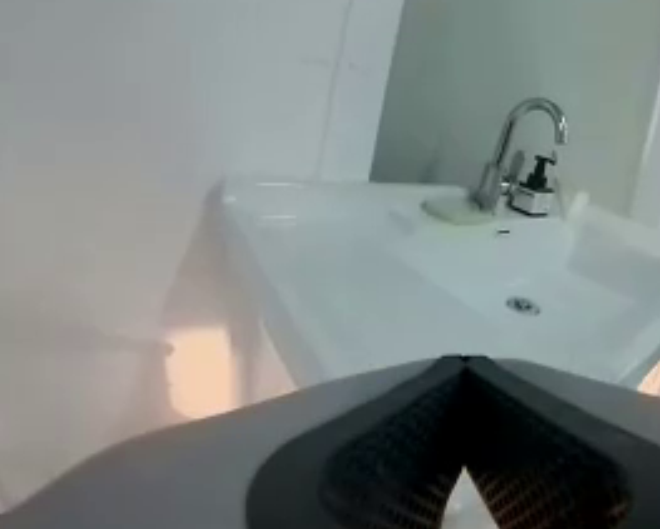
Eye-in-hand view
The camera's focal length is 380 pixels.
I need to know: is the surface at <171, 279> nearer the camera than the surface at <199, 114> is? Write 1 for yes and 0 for no.
Answer:
0
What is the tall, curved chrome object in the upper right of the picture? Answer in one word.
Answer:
Faucet
I need to know which of the surface at <144, 397> and the surface at <189, 164> is farther from the camera.
Answer:
The surface at <144, 397>
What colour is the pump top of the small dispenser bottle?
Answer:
Black
Is it the basin at <410, 277> or the surface at <495, 477> that's farther from the camera?
Answer:
The basin at <410, 277>
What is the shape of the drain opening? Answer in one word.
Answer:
Round
Let me know how far beyond the surface at <362, 324> the surface at <415, 159> sits along the viewing direction. (in metres) Roughly is fine.
Answer:
Around 0.47 m
